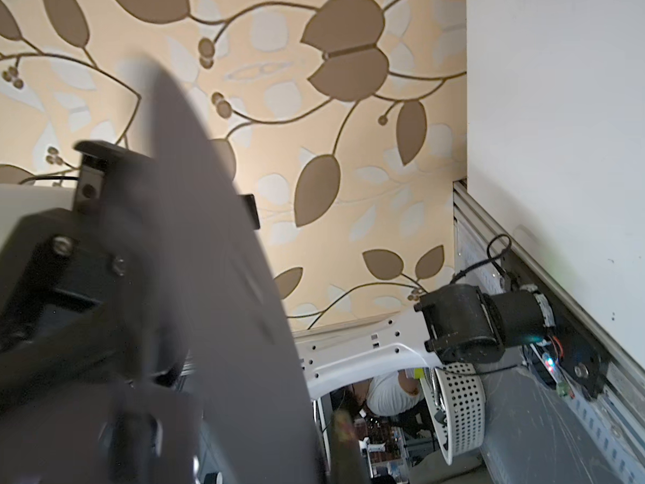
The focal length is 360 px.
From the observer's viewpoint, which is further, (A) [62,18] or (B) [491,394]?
(B) [491,394]

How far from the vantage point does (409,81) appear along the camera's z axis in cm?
62.0

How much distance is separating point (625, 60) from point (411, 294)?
621 millimetres

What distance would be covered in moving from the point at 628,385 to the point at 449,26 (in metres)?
0.517

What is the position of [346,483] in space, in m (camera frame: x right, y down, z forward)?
(0.005, 0.045, 0.073)

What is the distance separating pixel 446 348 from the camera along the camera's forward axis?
17.21 inches

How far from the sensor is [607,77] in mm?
297

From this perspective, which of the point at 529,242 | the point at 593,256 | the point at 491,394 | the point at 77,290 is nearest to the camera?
the point at 77,290

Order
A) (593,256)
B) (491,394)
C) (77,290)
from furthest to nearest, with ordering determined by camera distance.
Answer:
1. (491,394)
2. (593,256)
3. (77,290)

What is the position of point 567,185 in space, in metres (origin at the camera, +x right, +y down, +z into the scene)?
(0.256, -0.056, 0.377)

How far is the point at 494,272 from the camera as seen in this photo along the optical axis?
59.0cm

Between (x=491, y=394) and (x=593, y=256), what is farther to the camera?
(x=491, y=394)

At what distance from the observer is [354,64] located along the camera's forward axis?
0.605 metres

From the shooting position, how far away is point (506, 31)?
1.413ft

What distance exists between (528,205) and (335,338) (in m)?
0.298

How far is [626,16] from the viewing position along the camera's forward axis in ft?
0.878

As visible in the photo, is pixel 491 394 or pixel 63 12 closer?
pixel 63 12

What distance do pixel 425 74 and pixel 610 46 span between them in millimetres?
354

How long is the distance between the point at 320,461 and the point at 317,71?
0.618m

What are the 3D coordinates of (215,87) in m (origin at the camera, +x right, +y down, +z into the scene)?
(-0.184, -0.249, 0.613)

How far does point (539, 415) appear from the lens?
0.535m

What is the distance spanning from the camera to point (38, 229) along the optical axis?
121 millimetres

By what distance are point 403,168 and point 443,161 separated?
75mm
